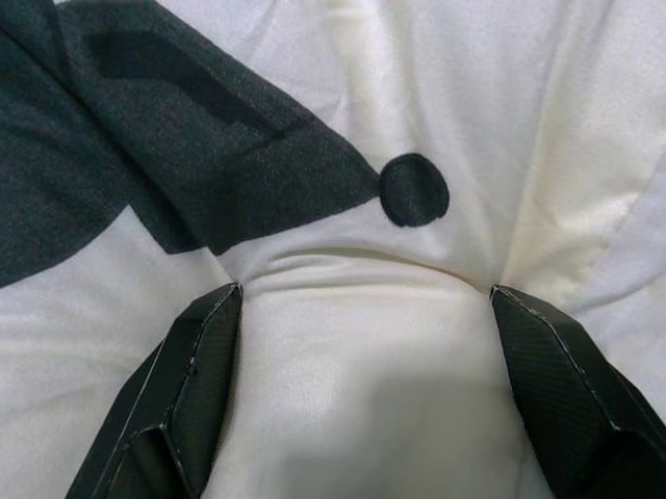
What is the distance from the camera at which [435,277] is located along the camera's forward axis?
10.1cm

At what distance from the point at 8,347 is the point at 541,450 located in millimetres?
126

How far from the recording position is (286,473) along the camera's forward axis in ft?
0.25

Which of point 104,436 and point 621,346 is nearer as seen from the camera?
point 104,436

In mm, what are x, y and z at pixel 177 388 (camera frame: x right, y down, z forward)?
(-26, 25, 69)

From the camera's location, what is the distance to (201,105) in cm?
9.2

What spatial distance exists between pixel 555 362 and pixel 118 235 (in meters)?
0.10

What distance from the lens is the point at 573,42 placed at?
8.7cm

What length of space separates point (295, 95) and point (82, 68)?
1.82 inches

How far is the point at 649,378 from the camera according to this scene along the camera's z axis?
0.10 metres

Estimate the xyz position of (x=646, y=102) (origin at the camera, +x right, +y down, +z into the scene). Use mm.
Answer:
(67, -29, 88)

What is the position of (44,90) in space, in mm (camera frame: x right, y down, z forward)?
(-64, -33, 92)

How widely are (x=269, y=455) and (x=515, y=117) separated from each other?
90mm

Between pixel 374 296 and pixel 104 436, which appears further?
pixel 374 296

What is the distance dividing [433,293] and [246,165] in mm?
53

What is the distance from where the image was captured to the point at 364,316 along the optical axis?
0.311 feet

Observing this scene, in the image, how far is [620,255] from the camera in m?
0.10

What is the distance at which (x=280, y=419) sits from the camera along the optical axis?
3.23 inches

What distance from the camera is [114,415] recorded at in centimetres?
6.6

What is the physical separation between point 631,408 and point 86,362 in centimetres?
10.3

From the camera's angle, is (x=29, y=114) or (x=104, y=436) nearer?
(x=104, y=436)
